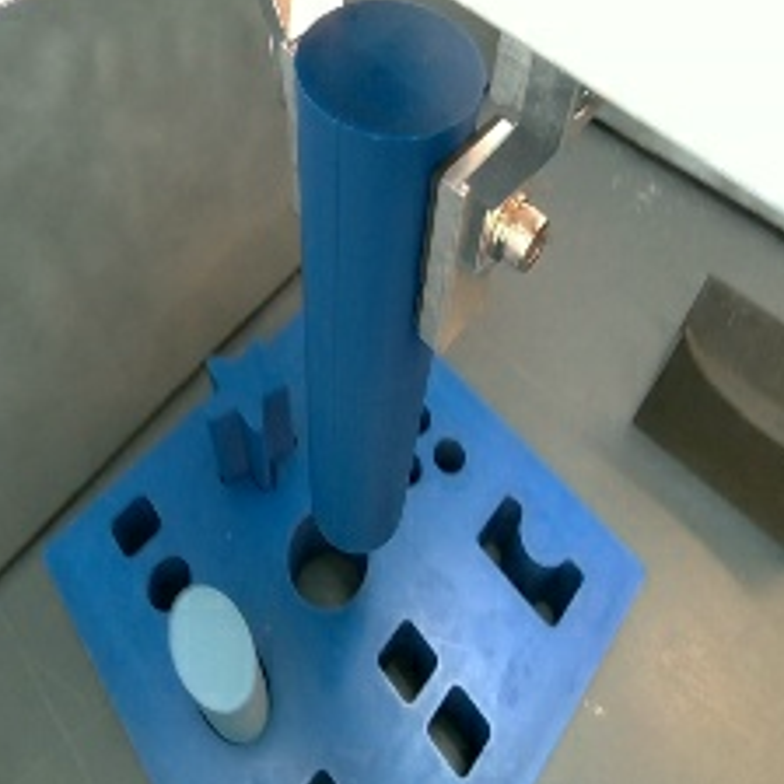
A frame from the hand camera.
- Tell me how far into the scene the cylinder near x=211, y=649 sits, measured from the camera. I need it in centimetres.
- 22.0 centimeters
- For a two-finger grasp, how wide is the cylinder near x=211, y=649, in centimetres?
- 3.0 centimeters
